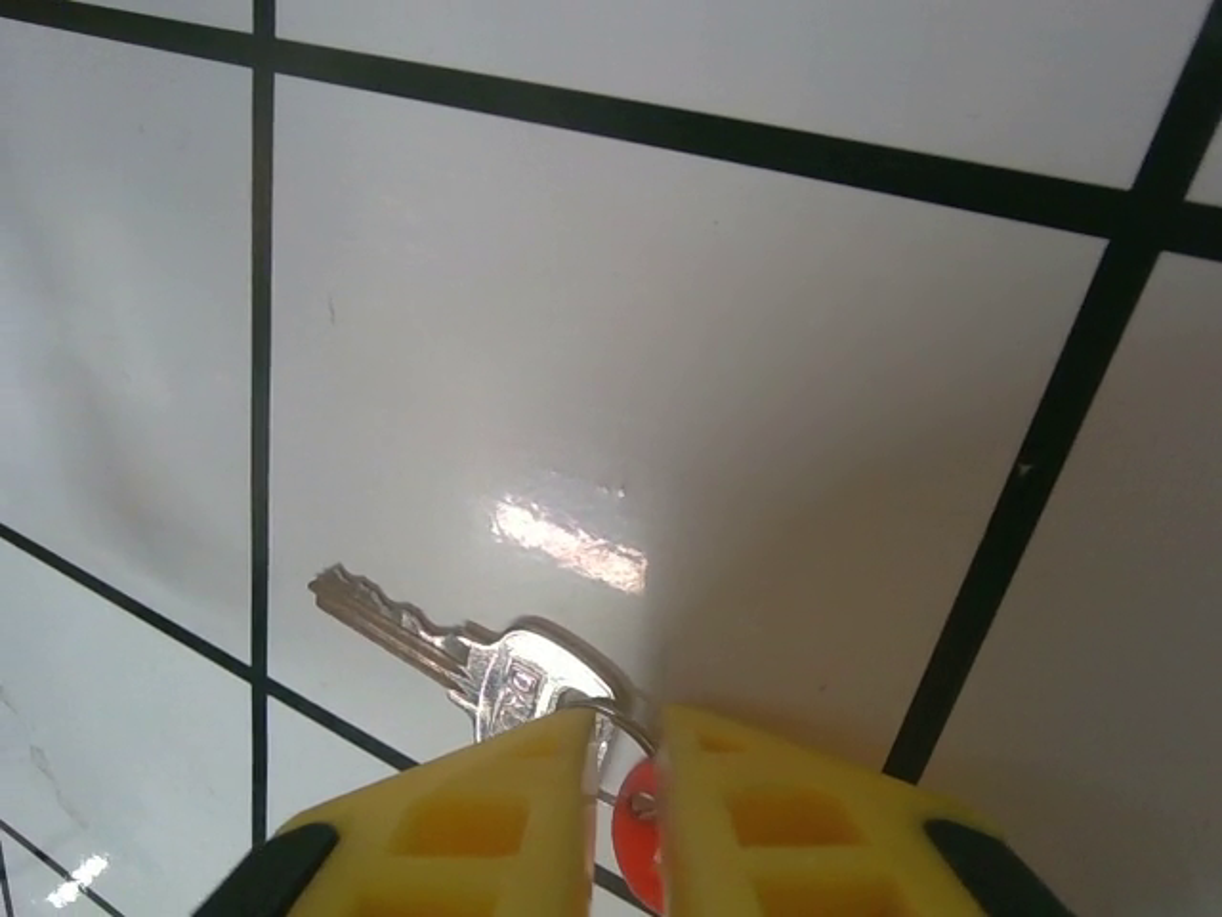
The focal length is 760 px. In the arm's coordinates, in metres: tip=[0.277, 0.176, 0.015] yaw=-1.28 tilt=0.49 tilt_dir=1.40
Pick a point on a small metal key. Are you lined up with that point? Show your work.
Small metal key: pixel (510, 677)
Where the gripper would land: (646, 719)
Error right in the image ≈ -0.022 m
Error up in the image ≈ 0.001 m
Image right, in the arm's axes = (cos(yaw), sin(yaw)) = (cos(-1.28), sin(-1.28)) = (0.287, -0.958)
Image up, in the arm's axes = (-sin(yaw), cos(yaw)) = (0.958, 0.287)
Move = error right × image right + error up × image up = -0.022 × (0.287, -0.958) + 0.001 × (0.958, 0.287) = (-0.005, 0.021) m
New position = tip + move = (0.277, 0.176) + (-0.005, 0.021) = (0.272, 0.197) m
Length of the move = √((-0.005)² + 0.021²) = 0.022 m
Lined up (within 0.02 m)? 0.022 ≥ 0.02, so no
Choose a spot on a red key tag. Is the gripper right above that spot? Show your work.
Red key tag: pixel (634, 820)
Where the gripper would land: (646, 719)
Error right in the image ≈ -0.002 m
Error up in the image ≈ -0.016 m
Image right, in the arm's axes = (cos(yaw), sin(yaw)) = (cos(-1.28), sin(-1.28)) = (0.287, -0.958)
Image up, in the arm's axes = (-sin(yaw), cos(yaw)) = (0.958, 0.287)
Move = error right × image right + error up × image up = -0.002 × (0.287, -0.958) + (-0.016) × (0.958, 0.287) = (-0.016, -0.003) m
New position = tip + move = (0.277, 0.176) + (-0.016, -0.003) = (0.261, 0.173) m
Length of the move = √((-0.016)² + (-0.003)²) = 0.016 m
Lined up (within 0.02 m)? 0.016 < 0.02, so yes
